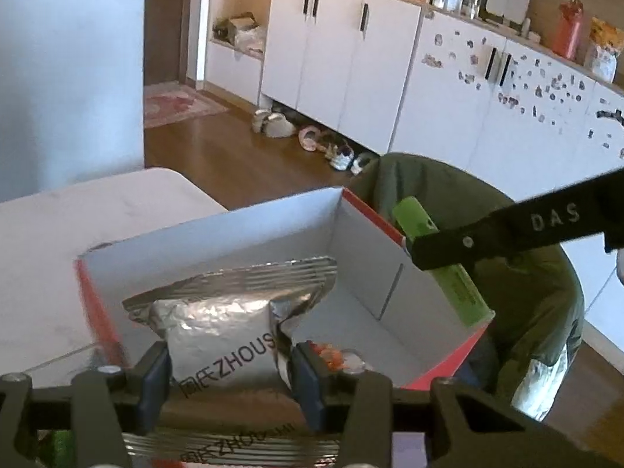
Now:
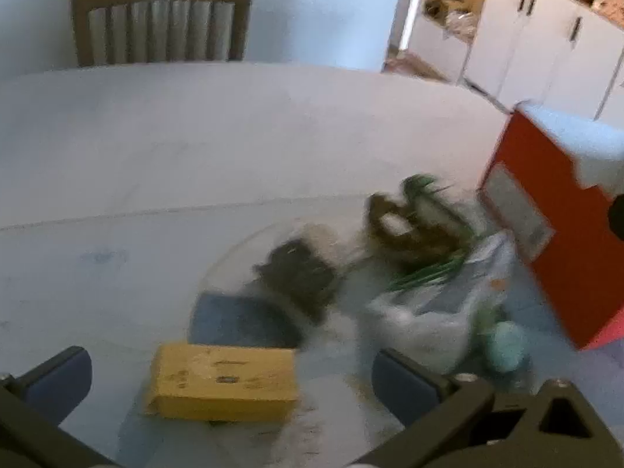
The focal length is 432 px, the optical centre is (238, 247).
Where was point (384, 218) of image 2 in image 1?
out of view
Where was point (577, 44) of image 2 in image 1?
[368, 32]
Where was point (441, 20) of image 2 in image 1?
[231, 41]
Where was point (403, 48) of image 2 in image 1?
[200, 78]
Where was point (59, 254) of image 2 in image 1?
out of view
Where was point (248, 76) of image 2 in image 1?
out of view
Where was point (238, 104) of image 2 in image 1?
out of view
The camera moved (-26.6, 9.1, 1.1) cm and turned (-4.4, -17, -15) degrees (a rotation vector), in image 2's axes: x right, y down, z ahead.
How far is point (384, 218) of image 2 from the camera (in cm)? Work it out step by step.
In image 1: out of view, so can't triangulate
Depth by eye: about 29.1 cm
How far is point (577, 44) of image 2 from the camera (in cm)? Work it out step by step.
In image 1: (368, 32)
Lens distortion: too large to triangulate
Depth by eye: about 134.8 cm
